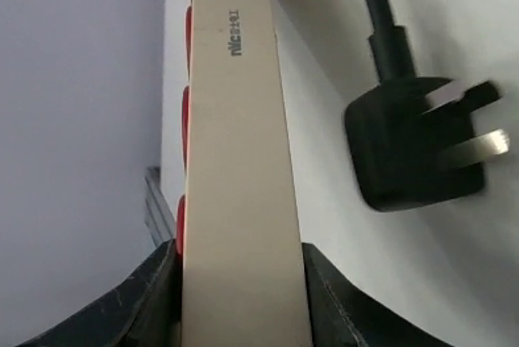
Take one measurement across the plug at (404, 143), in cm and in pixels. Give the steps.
Real size ≈ 3.5 cm
Endpoints: (350, 154), (474, 129)
Size in pixels = sqrt((474 - 350)^2 + (154 - 129)^2) = 126 px
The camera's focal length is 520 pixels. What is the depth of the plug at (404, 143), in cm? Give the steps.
Depth = focal length * real size / size in pixels = 520 * 3.5 / 126 = 14.4 cm
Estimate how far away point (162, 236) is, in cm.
54.0
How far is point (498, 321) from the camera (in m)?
0.149
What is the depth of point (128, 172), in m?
0.581
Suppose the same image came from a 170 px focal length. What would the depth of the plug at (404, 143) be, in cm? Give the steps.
Depth = focal length * real size / size in pixels = 170 * 3.5 / 126 = 4.7 cm
